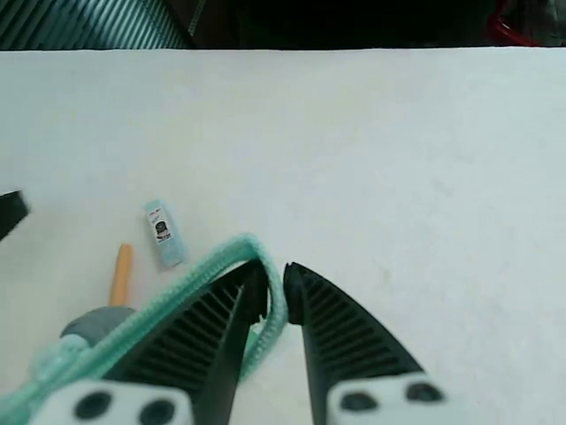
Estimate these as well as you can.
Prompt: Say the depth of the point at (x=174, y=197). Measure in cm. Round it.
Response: 35 cm

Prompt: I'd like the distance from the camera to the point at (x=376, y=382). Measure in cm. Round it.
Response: 8 cm

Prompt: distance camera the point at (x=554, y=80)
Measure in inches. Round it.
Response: 13 in

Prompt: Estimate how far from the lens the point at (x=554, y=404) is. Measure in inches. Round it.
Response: 10 in

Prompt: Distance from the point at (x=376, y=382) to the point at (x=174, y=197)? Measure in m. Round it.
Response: 0.29 m

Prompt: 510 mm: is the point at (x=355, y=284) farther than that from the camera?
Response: no

